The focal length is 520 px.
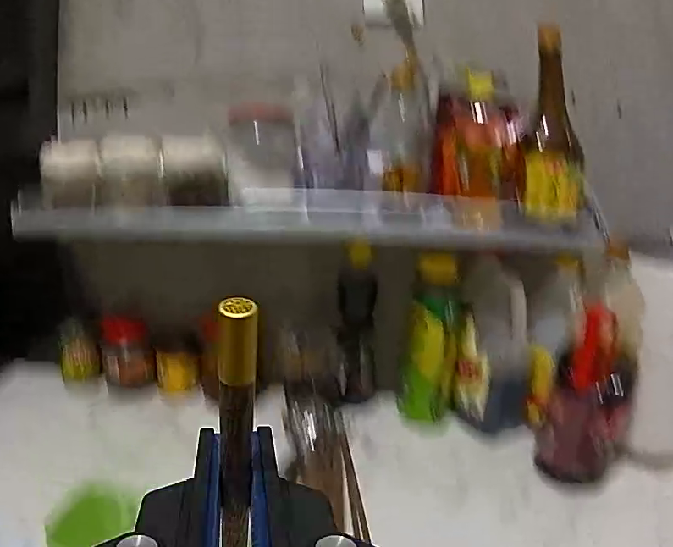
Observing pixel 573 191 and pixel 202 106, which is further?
pixel 202 106

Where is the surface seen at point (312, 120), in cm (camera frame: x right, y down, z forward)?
(-2.5, -19.4, 64.4)

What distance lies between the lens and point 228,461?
0.103 meters

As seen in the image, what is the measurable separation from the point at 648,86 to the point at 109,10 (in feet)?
2.852

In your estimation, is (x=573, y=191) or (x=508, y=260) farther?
(x=508, y=260)

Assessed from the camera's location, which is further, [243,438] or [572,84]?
[572,84]

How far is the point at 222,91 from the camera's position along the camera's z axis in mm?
724

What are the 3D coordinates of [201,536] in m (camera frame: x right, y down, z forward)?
(-0.022, 0.044, 0.078)

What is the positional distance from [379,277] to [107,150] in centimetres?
42.0

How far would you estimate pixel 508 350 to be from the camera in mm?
697

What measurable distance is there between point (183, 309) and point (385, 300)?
314 mm

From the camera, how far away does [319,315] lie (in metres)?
0.774

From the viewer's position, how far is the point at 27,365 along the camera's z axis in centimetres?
81.0

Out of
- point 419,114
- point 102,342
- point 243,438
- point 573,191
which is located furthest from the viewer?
point 102,342

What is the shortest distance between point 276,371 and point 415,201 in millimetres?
332

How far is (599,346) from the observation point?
557mm

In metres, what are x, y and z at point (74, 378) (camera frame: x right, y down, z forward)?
(-0.419, 0.167, 0.755)

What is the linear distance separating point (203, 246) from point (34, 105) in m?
0.350

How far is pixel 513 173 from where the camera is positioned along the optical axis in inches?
25.91

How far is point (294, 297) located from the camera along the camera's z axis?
30.92 inches

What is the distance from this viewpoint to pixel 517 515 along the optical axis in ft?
1.760

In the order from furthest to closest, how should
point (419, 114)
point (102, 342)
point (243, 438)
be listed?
point (102, 342) → point (419, 114) → point (243, 438)

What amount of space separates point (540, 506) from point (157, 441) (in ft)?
1.637
